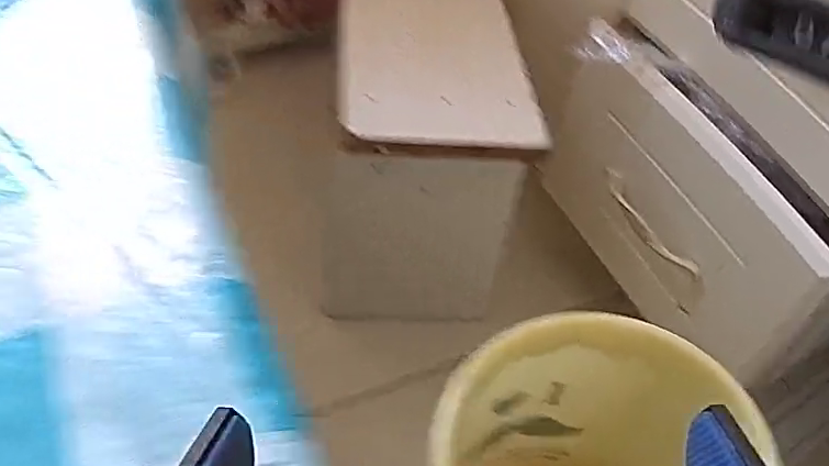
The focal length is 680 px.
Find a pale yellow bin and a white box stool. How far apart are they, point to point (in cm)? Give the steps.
Pale yellow bin: at (559, 406), depth ≈ 50.7 cm
White box stool: at (437, 108), depth ≈ 54.7 cm
Offset in the image plane ≈ 25.4 cm
Depth offset = 54.7 - 50.7 = 4.0 cm
Total distance = sqrt(offset in the image plane^2 + depth offset^2) = sqrt(25.4^2 + 4.0^2) = 25.7 cm
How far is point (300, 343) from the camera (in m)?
0.679
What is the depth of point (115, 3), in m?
0.284
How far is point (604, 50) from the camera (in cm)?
59.6
